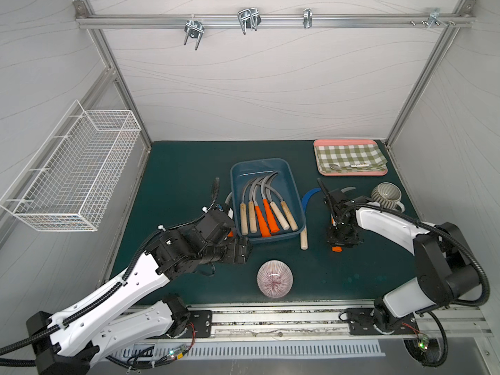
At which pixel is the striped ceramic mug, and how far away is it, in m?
(390, 193), 1.025 m
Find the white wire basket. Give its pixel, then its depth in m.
(68, 183), 0.692 m
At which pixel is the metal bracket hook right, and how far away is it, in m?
(434, 16), 0.780 m
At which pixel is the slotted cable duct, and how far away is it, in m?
(150, 353), 0.729 m
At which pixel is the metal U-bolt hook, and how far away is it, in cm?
(248, 18), 78.1 cm
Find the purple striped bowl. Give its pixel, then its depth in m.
(274, 278), 0.825 m
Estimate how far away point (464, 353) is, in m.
0.711
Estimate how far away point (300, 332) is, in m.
0.743
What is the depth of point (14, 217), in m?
0.546
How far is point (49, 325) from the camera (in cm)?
40.2
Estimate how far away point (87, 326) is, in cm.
40.3
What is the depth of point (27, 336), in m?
0.386
